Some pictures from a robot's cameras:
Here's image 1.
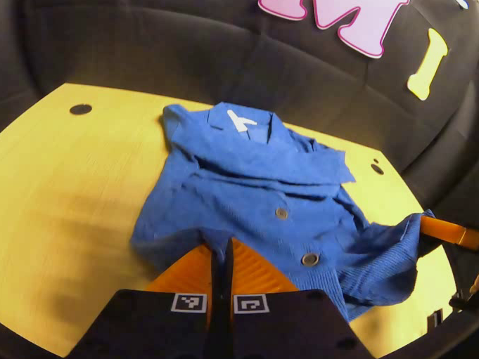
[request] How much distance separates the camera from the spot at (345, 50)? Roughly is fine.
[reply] 43 centimeters
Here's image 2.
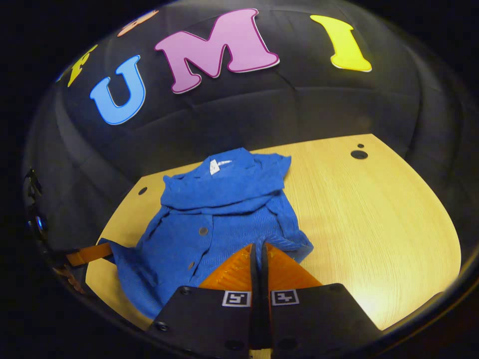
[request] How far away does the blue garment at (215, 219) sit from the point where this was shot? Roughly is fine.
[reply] 36 centimeters
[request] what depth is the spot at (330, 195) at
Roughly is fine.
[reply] 30 centimeters
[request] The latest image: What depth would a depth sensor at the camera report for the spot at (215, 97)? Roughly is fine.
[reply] 45 centimeters
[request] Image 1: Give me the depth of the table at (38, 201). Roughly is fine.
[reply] 22 centimeters
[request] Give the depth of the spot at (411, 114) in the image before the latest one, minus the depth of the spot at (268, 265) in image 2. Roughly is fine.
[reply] 51 centimeters
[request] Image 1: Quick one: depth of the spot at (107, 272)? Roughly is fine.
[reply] 20 centimeters
